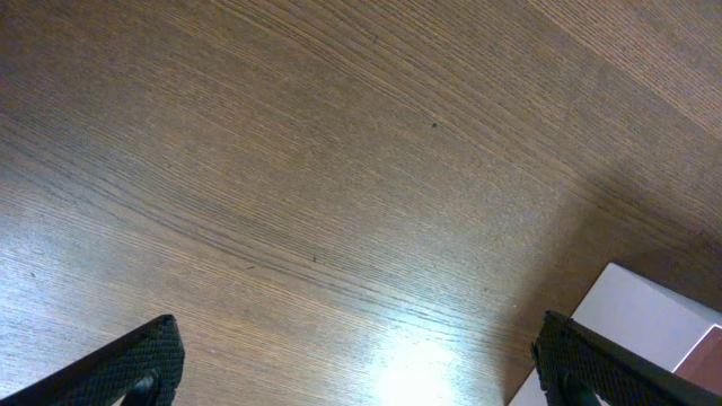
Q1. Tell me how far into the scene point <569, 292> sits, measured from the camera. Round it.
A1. Approximately 35 cm.

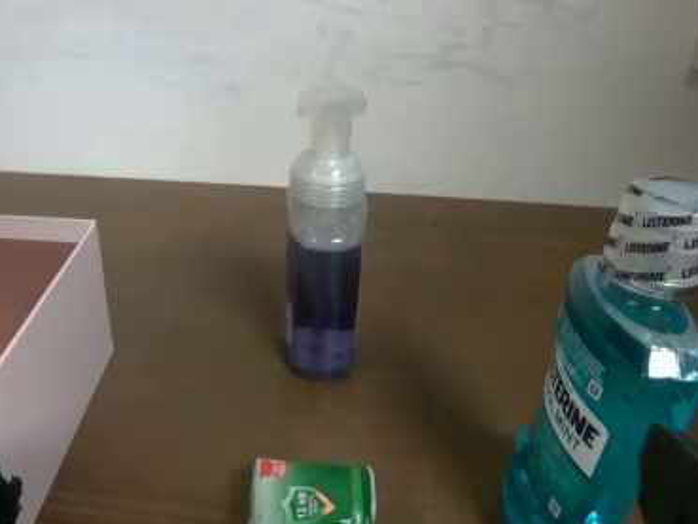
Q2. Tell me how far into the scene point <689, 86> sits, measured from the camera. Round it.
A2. Approximately 60 cm.

